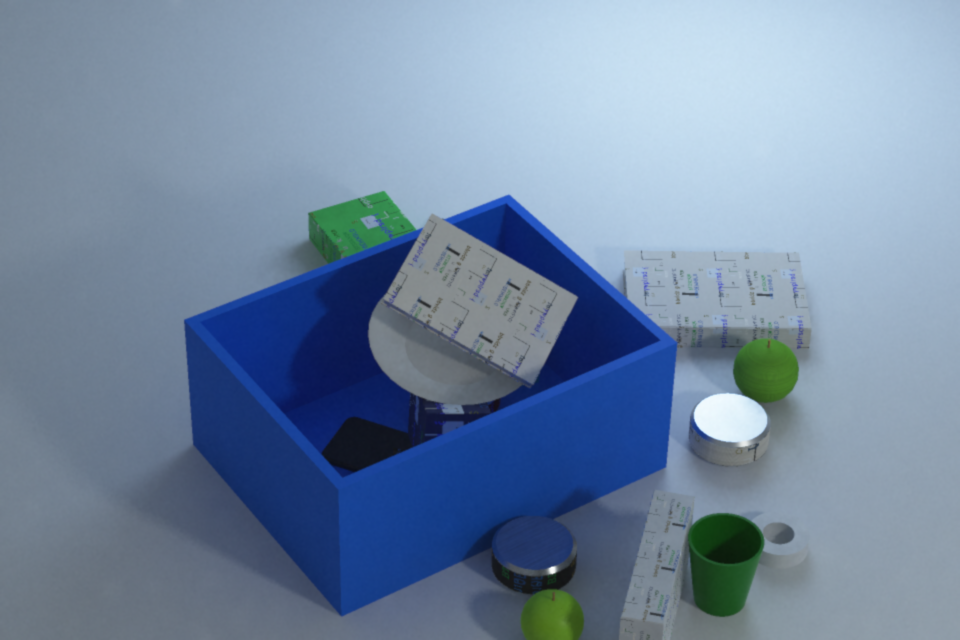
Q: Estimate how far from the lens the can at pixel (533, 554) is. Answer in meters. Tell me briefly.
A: The camera is 2.46m from the can at pixel (533, 554).
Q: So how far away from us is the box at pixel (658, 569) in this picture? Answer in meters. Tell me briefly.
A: The box at pixel (658, 569) sits about 2.37m away.
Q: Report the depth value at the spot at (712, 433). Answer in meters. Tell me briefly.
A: The camera is 2.61m from the spot at (712, 433).
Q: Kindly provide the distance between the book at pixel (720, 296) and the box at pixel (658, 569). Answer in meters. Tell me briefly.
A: Just about 0.51m.
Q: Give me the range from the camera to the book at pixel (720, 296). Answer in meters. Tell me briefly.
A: 2.80m, roughly.
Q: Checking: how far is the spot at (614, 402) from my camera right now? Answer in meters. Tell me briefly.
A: Approximately 2.50m.
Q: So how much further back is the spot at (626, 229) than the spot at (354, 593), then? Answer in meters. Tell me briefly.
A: Just about 0.51m.
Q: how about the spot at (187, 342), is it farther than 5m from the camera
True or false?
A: false
